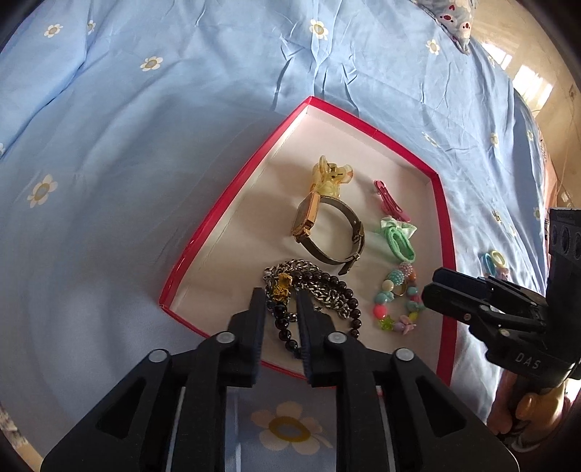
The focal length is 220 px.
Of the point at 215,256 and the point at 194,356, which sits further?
the point at 215,256

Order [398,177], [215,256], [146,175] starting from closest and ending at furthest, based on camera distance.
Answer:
[215,256], [146,175], [398,177]

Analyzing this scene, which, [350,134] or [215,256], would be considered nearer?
[215,256]

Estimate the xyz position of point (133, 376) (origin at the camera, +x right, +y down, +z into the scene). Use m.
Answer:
(-0.049, 0.046, 0.052)

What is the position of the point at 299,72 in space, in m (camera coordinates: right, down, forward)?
(0.036, -0.308, 0.330)

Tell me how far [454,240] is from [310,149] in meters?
0.220

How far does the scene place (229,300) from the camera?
0.130m

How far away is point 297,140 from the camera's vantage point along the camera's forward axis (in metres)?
0.227

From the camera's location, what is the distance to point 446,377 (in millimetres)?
115

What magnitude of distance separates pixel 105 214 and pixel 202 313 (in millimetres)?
121

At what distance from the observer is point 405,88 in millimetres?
362

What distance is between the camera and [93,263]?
0.389 ft

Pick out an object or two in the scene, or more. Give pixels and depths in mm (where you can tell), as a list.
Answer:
- blue daisy-print bedsheet (152, 152): 186 mm
- patterned pillow (450, 17)

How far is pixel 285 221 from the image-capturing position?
170 mm

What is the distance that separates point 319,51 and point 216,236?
0.407 meters

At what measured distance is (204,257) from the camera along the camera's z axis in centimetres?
13.7

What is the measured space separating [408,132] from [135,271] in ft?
1.482

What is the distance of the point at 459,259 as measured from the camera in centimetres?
21.3
